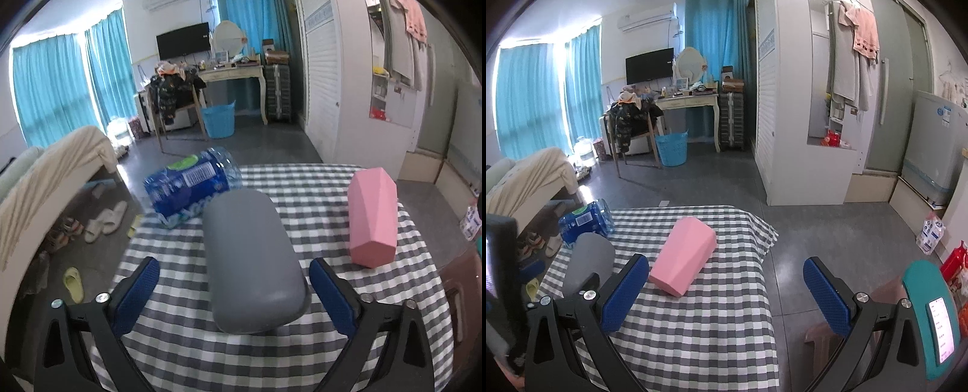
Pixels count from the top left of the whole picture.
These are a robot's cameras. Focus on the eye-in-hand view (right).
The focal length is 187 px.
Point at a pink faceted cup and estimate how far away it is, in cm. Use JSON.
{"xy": [683, 256], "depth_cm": 21.3}
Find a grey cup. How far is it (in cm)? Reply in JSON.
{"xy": [586, 262], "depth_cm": 18.1}
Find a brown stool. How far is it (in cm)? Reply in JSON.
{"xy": [820, 341], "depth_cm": 44.5}
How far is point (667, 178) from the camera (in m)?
1.630
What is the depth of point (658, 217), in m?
0.354
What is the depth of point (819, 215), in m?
1.151
